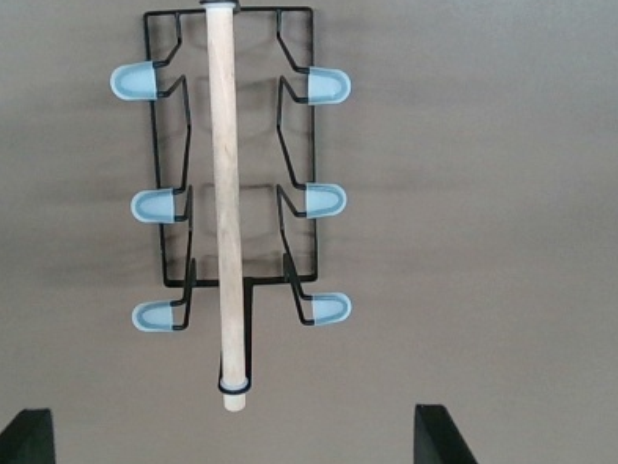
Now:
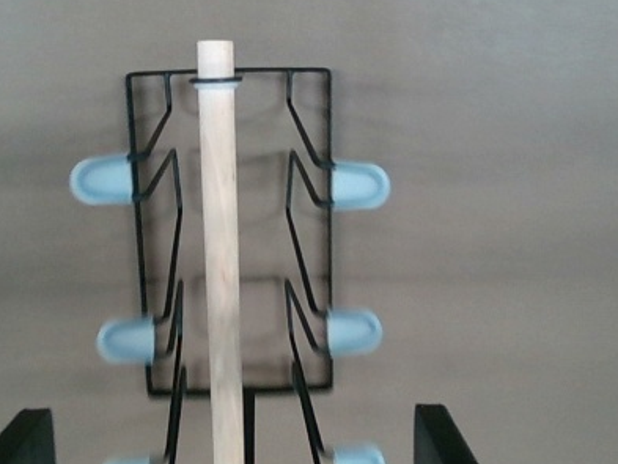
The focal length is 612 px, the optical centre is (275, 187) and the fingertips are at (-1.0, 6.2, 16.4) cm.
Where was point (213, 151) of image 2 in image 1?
[217, 55]
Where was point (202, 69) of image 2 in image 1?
out of view
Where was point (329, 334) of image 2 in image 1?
[306, 199]
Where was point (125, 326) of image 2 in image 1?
[151, 195]
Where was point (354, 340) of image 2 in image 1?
[326, 205]
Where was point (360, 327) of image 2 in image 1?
[331, 197]
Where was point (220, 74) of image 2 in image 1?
out of view
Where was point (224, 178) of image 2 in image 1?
[225, 75]
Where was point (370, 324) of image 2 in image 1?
[338, 195]
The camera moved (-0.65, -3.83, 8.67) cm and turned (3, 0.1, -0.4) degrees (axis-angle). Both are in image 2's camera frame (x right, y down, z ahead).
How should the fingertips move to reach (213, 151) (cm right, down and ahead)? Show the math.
In image 1: (217, 55)
Lens distortion: small
Without the rotation = (217, 55) rotated by (-3, -0.1, 0.4) degrees = (217, 88)
Parallax in y = 88 - 151 = -63 px
Pixels from centre = 88 - 187 = -99 px
Depth = (focal length × move down - pixels from centre × move ahead) / parallax = (612 × (-3.83) - (-99) × 8.67) / (-63) = (-2343.96 - (-858.33)) / (-63) = -1485.63 / (-63) = 23.6 cm
Right of the camera = (x - centre x) × depth / focal length = (213 - 275) × 23.6 / 612 = -2.4 cm
Down from the camera = (y - centre y) × depth / focal length = (151 - 187) × 23.6 / 612 = -1.4 cm
From the fingertips = (right, down, depth) - fingertips = (-2.4, -1.4, 23.6) - (-1.0, 6.2, 16.4) = (-1.4, -7.6, 7.2) cm
Between the fingers? no
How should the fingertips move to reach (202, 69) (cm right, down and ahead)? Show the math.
In image 1: out of view, so can't triangulate
Depth by eye ≈ 22.0 cm
Right of the camera = (x - centre x) × depth / focal length = (202 - 275) × 22.0 / 612 = -2.6 cm
Down from the camera = (y - centre y) × depth / focal length = (69 - 187) × 22.0 / 612 = -4.2 cm
From the fingertips = (right, down, depth) - fingertips = (-2.6, -4.2, 22.0) - (-1.0, 6.2, 16.4) = (-1.6, -10.4, 5.6) cm
Between the fingers? no
